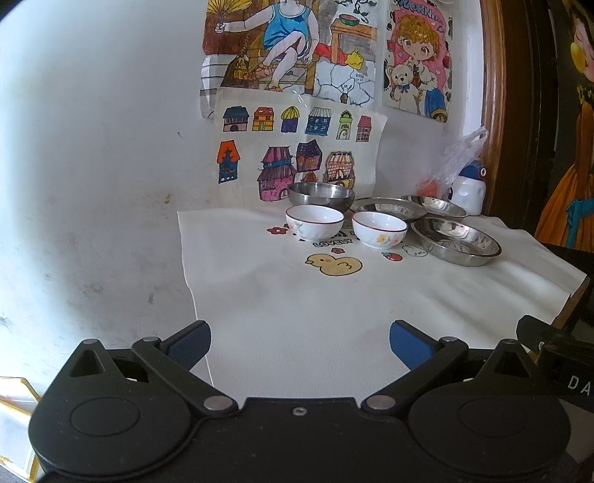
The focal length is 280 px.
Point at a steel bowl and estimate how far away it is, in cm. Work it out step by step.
Pixel: (326, 190)
Edges: (288, 191), (353, 200)
Size in pixels = √((353 − 288)² + (200 − 191)²) = 66 px
Actual size ≈ 11.8 cm
Depth = focal length × actual size ÷ size in pixels = 280 × 11.8 ÷ 66 = 50.1 cm
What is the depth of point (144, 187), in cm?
44.3
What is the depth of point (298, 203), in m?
0.472
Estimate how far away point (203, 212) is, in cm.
49.2
